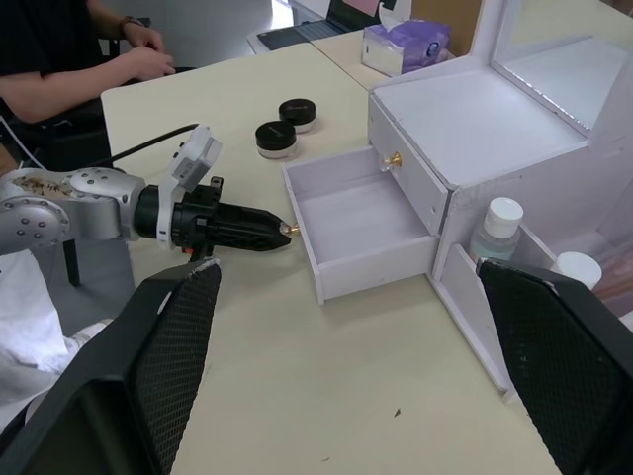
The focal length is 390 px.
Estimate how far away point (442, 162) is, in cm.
28.8
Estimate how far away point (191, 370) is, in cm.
8.1
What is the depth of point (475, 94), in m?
0.347
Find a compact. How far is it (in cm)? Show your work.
Position in the image: (275, 138)
Opposite edges: (256, 142), (295, 138)
Size in pixels = √((295 - 256)² + (142 - 138)²) = 39 px
Physical size ≈ 4.9 cm
Distance from the camera = focal length × physical size / size in pixels = 390 × 4.9 / 39 = 49.0 cm
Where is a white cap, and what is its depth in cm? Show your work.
Position in the image: (504, 215)
Opposite edges: (496, 236), (511, 199)
Size in pixels = √((511 - 496)² + (236 - 199)²) = 40 px
Physical size ≈ 2.8 cm
Distance from the camera = focal length × physical size / size in pixels = 390 × 2.8 / 40 = 27.3 cm
